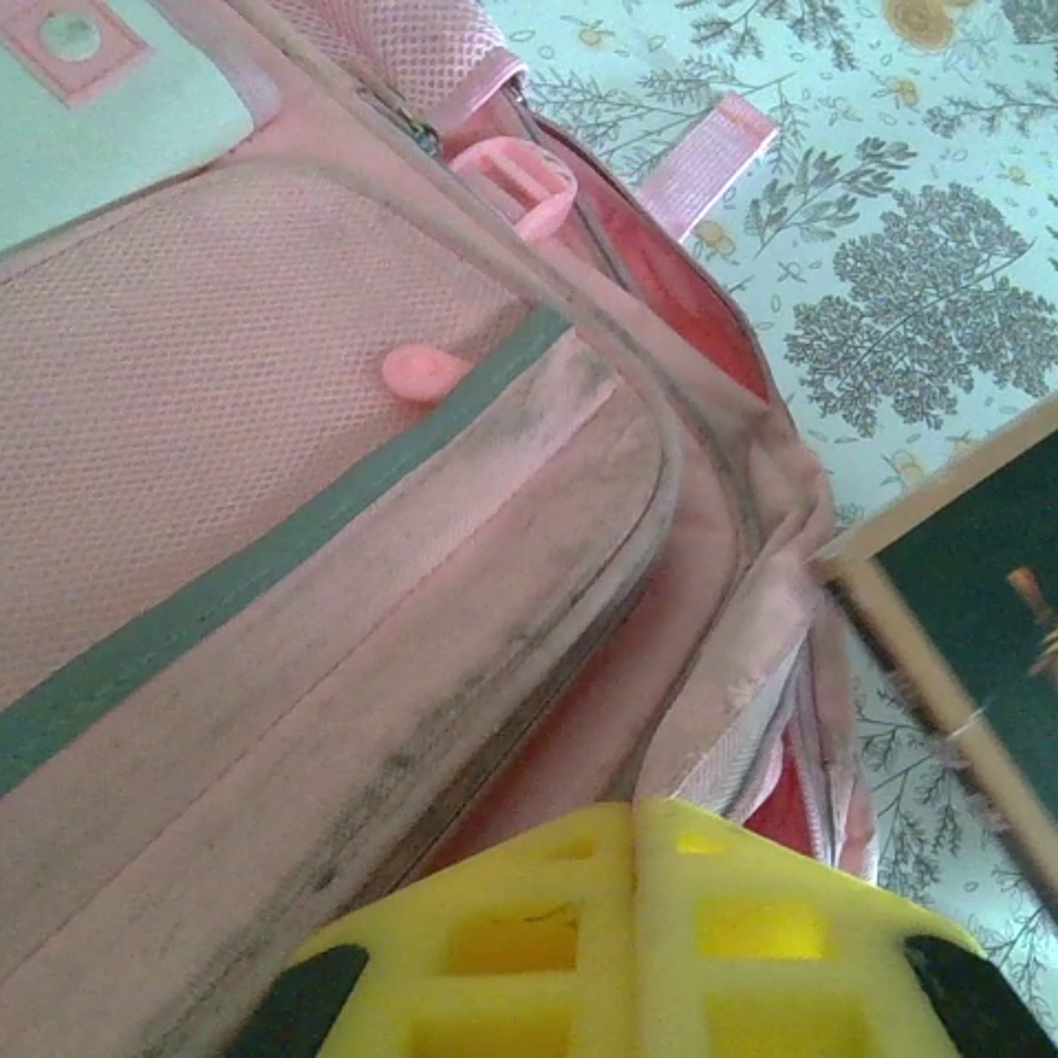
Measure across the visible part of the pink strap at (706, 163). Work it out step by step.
Physical size ≈ 2.6 cm
Opposite edges: (682, 141), (730, 186)
Apparent size = sqrt((730 - 682)^2 + (186 - 141)^2) = 66 px
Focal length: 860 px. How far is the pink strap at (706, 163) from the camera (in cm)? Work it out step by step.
Depth = focal length * physical size / apparent size = 860 * 2.6 / 66 = 33.9 cm
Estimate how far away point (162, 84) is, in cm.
19.4
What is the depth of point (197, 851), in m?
0.138
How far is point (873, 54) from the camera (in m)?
0.398
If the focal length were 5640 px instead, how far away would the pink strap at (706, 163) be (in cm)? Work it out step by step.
Depth = focal length * physical size / apparent size = 5640 * 2.6 / 66 = 222.2 cm
